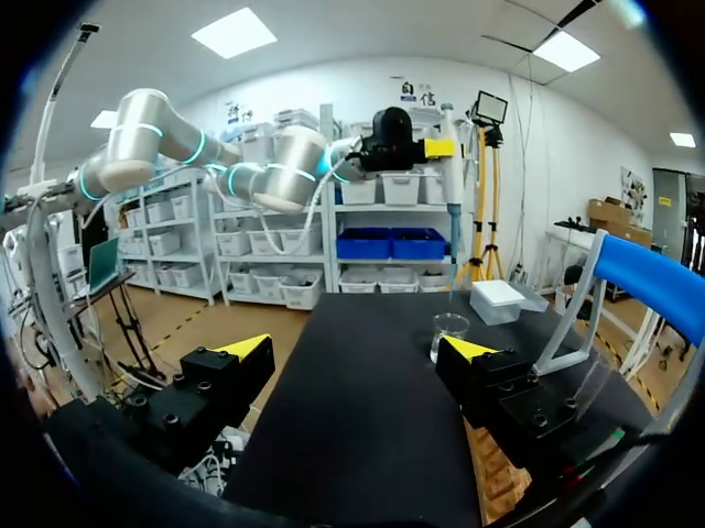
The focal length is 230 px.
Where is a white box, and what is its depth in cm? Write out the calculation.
Position in the image: (400, 184)
Endpoints: (384, 189), (418, 189)
Size in the image = 418 - 384 = 34 px
Actual size ≈ 24.2 cm
Distance = focal length * actual size / size in the image = 230 * 24.2 / 34 = 163.7 cm
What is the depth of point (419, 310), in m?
0.581
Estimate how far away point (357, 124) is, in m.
1.551
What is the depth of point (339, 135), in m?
2.005
